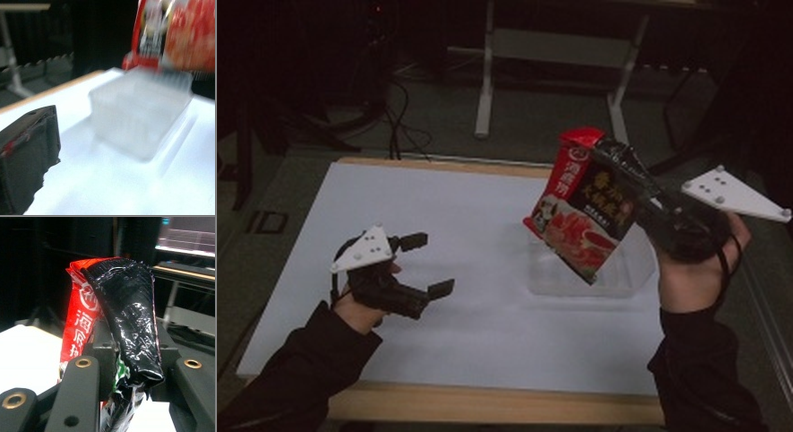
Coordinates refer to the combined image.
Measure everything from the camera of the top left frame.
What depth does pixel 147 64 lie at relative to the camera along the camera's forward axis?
0.258 metres

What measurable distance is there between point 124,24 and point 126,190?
52.51 inches

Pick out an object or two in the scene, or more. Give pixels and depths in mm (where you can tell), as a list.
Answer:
- packet [191, 31]: 224 mm
- tray [141, 114]

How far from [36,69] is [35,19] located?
0.551 meters

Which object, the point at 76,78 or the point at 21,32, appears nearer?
the point at 76,78

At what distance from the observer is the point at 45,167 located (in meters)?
0.085

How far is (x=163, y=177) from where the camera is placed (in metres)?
0.305

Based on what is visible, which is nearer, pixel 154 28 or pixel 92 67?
pixel 154 28

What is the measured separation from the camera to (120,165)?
326mm

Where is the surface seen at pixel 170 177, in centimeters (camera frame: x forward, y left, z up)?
(30.5, -10.3, -11.3)

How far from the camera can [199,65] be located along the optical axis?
237 millimetres

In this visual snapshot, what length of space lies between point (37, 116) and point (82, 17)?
1.564 metres

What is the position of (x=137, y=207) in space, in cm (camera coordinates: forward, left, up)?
(26.3, -4.2, -13.7)

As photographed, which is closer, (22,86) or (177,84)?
(177,84)

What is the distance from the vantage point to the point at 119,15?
54.92 inches

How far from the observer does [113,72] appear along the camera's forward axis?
0.686m

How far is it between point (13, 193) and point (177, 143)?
0.353 metres

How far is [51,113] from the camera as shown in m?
0.090
